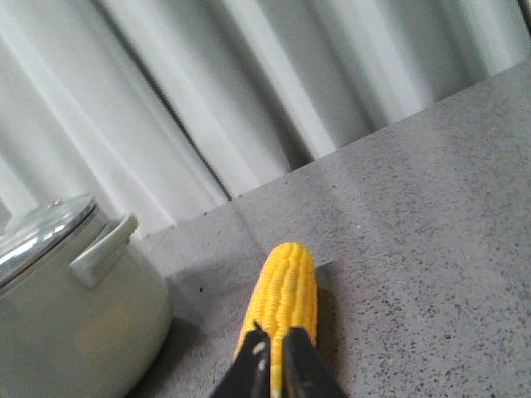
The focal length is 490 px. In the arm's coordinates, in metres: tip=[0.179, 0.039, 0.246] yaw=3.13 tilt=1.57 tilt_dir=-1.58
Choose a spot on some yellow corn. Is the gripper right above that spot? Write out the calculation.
Yellow corn: pixel (284, 296)
Going straight down, the gripper lands: below the image
Gap right in the image ≈ -0.033 m
Gap up in the image ≈ 0.186 m
Image right, in the arm's axes = (cos(yaw), sin(yaw)) = (cos(3.13), sin(3.13)) = (-1.000, 0.012)
Image up, in the arm's axes = (-sin(yaw), cos(yaw)) = (-0.012, -1.000)
Move = gap right × image right + gap up × image up = -0.033 × (-1.000, 0.012) + 0.186 × (-0.012, -1.000) = (0.031, -0.186) m
New position = tip + move = (0.179, 0.039) + (0.031, -0.186) = (0.210, -0.147) m
Length of the move = √(0.031² + (-0.186)²) = 0.189 m
Lined up (within 0.02 m)? 0.189 ≥ 0.02, so no
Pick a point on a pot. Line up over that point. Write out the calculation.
Pot: pixel (59, 310)
Going straight down, the gripper lands: below the image
Gap right in the image ≈ -0.180 m
Gap up in the image ≈ 0.211 m
Image right, in the arm's axes = (cos(yaw), sin(yaw)) = (cos(3.13), sin(3.13)) = (-1.000, 0.012)
Image up, in the arm's axes = (-sin(yaw), cos(yaw)) = (-0.012, -1.000)
Move = gap right × image right + gap up × image up = -0.180 × (-1.000, 0.012) + 0.211 × (-0.012, -1.000) = (0.177, -0.213) m
New position = tip + move = (0.179, 0.039) + (0.177, -0.213) = (0.356, -0.174) m
Length of the move = √(0.177² + (-0.213)²) = 0.277 m
Lined up to begin with (within 0.02 m)? 0.277 ≥ 0.02, so no
